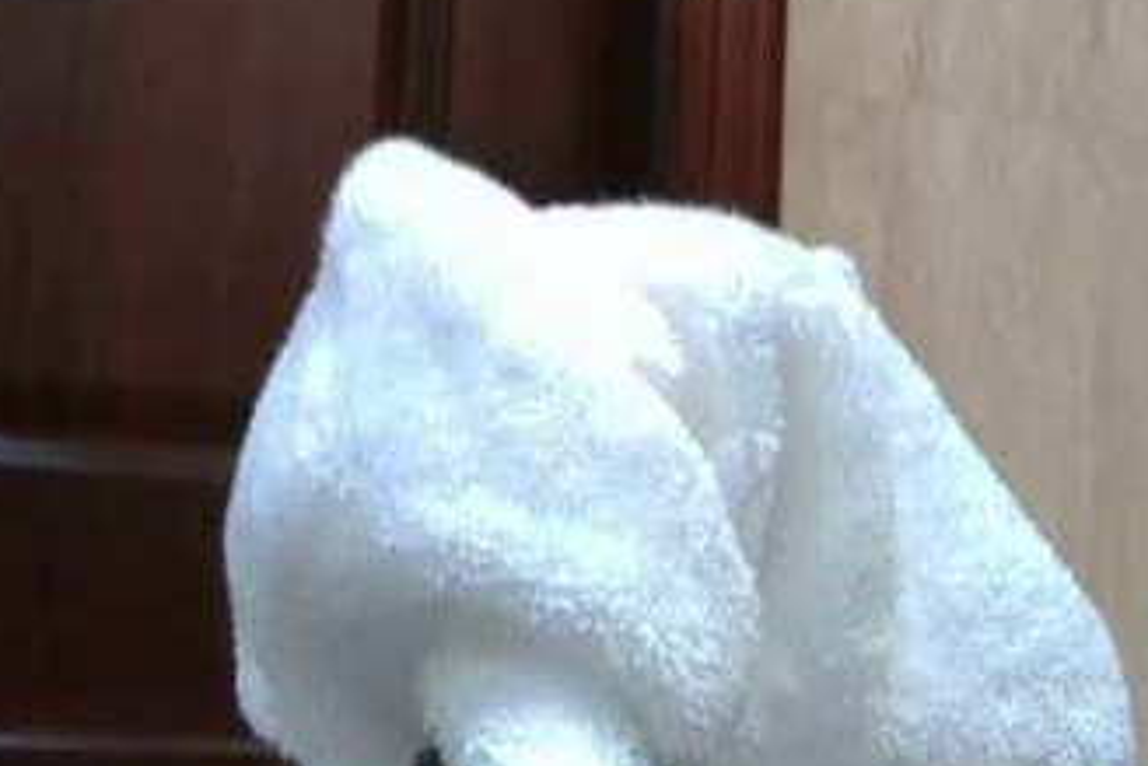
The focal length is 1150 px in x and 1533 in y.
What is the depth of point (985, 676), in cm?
22.9
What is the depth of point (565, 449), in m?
0.20
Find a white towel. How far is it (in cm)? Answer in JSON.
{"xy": [607, 508], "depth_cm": 19.5}
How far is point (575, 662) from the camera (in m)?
0.19
